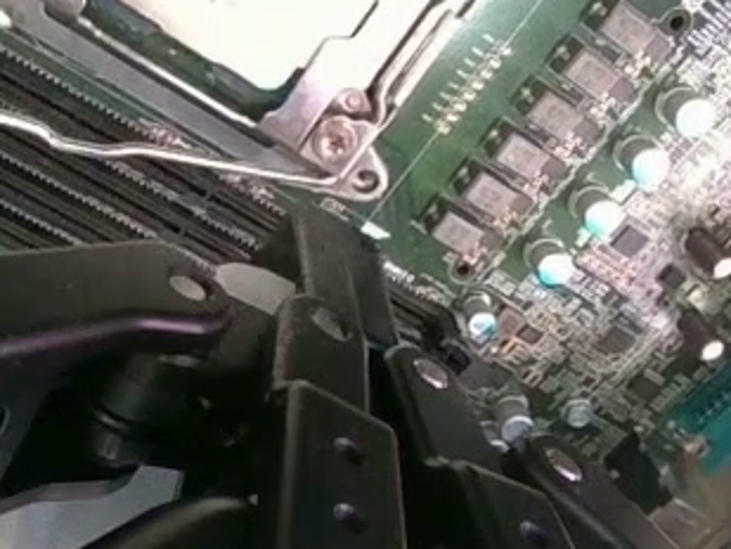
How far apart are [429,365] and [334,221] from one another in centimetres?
3.9

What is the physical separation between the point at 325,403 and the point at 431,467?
1.6 cm

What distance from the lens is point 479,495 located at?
3.86 inches

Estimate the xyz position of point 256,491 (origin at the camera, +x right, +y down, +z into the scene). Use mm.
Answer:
(-10, 21, 88)

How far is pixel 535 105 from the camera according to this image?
0.635 feet

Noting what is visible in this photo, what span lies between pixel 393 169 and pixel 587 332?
0.066m

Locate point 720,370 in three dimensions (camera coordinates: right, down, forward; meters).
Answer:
(0.086, 0.024, 0.239)

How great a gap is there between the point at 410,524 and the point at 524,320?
0.410 ft

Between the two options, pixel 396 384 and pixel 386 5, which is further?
pixel 386 5

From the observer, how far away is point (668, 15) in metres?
0.195

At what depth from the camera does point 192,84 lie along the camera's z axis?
18.4 centimetres

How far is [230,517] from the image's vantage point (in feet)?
0.278

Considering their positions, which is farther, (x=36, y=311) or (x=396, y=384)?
(x=396, y=384)

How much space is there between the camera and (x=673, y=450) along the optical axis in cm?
25.1

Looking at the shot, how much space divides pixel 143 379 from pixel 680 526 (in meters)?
0.169

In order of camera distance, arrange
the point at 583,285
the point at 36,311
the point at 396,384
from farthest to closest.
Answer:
the point at 583,285 > the point at 396,384 > the point at 36,311

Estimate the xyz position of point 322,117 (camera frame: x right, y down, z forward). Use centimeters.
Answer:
(-0.9, -3.2, 19.1)

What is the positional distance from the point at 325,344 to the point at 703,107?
0.379ft

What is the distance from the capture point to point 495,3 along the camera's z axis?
18.9 centimetres

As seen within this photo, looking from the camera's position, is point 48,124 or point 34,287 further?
point 48,124

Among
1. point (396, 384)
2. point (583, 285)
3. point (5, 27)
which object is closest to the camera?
point (396, 384)

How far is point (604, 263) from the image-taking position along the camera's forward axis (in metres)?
0.222

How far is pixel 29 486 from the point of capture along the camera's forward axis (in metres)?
0.097
